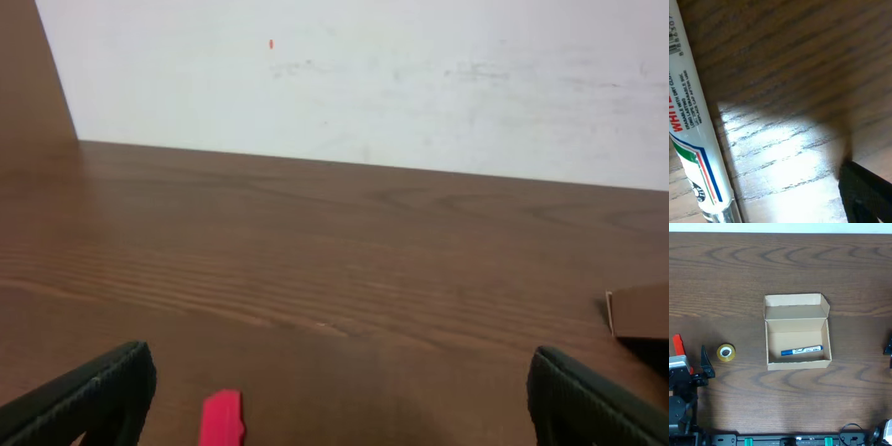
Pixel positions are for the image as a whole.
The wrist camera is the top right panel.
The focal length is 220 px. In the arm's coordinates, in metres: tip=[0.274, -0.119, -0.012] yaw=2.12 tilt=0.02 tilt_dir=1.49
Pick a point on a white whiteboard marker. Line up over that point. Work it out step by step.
White whiteboard marker: at (671, 88)
Going straight down, the gripper lands at: (749, 176)
Offset right in the image ≈ -0.022 m
Offset up in the image ≈ 0.048 m
Image right, in the arm's axes = (cos(yaw), sin(yaw)) = (cos(2.12), sin(2.12)) = (-0.522, 0.853)
Image up, in the arm's axes = (-sin(yaw), cos(yaw)) = (-0.853, -0.522)
Move = offset right × image right + offset up × image up = -0.022 × (-0.522, 0.853) + 0.048 × (-0.853, -0.522) = (-0.029, -0.044) m
Target = tip + move = (0.274, -0.119) + (-0.029, -0.044) = (0.245, -0.163) m
Length of the move = √((-0.029)² + (-0.044)²) = 0.053 m
Lined up to begin with (within 0.02 m)? 0.053 ≥ 0.02, so no
